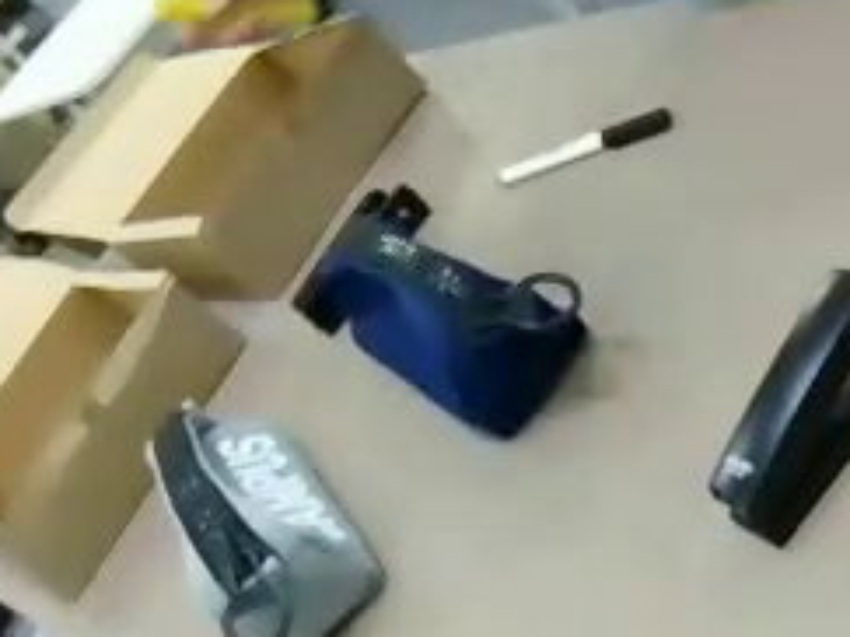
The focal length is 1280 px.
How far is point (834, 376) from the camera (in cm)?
50.7
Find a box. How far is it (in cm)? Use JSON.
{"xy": [225, 162], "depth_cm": 95.5}
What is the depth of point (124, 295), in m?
0.90
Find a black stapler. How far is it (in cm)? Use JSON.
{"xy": [837, 372], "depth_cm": 50.8}
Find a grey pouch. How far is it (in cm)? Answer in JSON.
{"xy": [288, 568], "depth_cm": 64.4}
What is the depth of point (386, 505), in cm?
69.4
